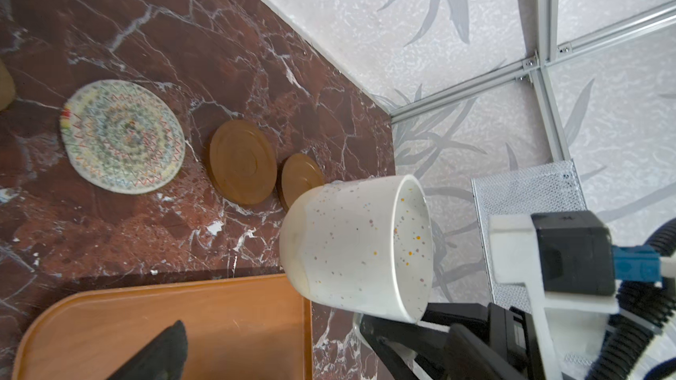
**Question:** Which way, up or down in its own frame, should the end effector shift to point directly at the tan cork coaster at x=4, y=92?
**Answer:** up

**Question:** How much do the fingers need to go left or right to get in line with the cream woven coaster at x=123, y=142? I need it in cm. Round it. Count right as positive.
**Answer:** -18

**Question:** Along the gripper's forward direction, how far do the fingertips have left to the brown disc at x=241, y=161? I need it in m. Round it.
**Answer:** 0.28

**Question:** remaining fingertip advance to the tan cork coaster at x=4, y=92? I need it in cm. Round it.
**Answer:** 16

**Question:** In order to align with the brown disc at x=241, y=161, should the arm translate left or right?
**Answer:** left

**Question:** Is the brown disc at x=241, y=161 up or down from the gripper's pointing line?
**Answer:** down

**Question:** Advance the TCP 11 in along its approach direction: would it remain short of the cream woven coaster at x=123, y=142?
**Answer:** nope

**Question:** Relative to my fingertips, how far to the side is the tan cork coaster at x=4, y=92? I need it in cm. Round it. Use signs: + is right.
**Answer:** -24

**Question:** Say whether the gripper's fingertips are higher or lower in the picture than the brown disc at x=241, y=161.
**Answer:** lower

